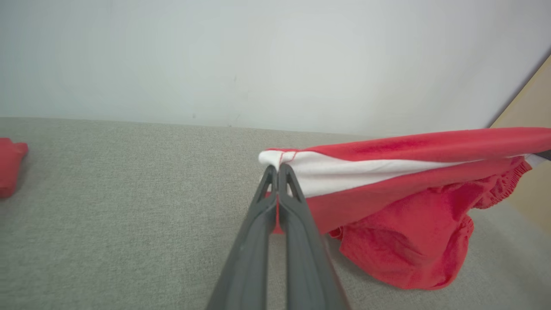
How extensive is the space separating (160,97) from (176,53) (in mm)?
100

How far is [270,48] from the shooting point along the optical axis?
0.462m

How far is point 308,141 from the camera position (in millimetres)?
384

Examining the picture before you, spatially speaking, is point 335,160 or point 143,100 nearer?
point 335,160

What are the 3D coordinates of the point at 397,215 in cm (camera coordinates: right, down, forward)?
(9.6, 5.1, 16.2)

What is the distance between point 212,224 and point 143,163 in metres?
0.111

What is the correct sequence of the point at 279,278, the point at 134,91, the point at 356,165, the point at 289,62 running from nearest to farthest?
the point at 356,165
the point at 279,278
the point at 134,91
the point at 289,62

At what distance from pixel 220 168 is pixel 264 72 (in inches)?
12.31

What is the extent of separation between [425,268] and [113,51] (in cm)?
53.8

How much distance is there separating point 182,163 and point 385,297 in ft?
0.792

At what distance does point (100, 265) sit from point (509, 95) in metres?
1.507

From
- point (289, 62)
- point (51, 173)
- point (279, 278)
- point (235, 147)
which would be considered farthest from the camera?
point (289, 62)

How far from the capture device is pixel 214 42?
1.372 ft

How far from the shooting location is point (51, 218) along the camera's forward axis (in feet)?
0.515

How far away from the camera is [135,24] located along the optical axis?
0.359 m

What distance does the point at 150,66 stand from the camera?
0.403 m

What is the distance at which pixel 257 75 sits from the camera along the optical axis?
0.486 metres

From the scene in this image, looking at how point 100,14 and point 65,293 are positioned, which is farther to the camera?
point 100,14

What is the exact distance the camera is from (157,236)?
0.169 meters

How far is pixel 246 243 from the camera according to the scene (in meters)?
0.061

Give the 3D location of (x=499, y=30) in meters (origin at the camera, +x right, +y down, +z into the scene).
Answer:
(0.776, -0.410, 0.676)

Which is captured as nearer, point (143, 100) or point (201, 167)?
point (201, 167)

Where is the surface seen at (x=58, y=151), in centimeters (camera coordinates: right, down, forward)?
(-23.0, 0.3, 21.6)
